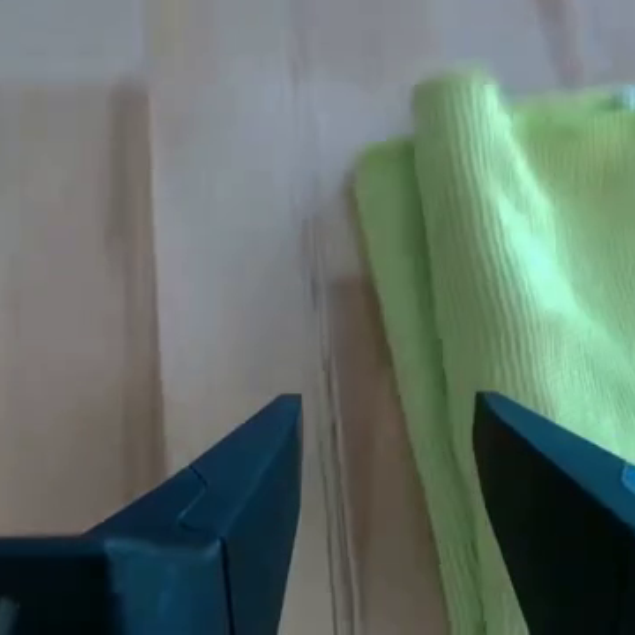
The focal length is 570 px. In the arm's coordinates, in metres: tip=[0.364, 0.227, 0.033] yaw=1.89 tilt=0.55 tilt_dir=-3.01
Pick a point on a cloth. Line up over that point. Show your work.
Cloth: pixel (625, 246)
Spot straight below the gripper: (360, 418)
Offset right in the image ~ 0.076 m
Offset up in the image ~ 0.050 m
Image right, in the arm's axes = (cos(yaw), sin(yaw)) = (cos(1.89), sin(1.89)) = (-0.314, 0.949)
Image up, in the arm's axes = (-sin(yaw), cos(yaw)) = (-0.949, -0.314)
Move = offset right * image right + offset up * image up = 0.076 * (-0.314, 0.949) + 0.050 * (-0.949, -0.314) = (-0.071, 0.056) m
Target = tip + move = (0.364, 0.227) + (-0.071, 0.056) = (0.293, 0.283) m
Distance to move = sqrt((-0.071)**2 + 0.056**2) = 0.090 m
Lined up already (within 0.02 m)? 0.090 >= 0.02, so no
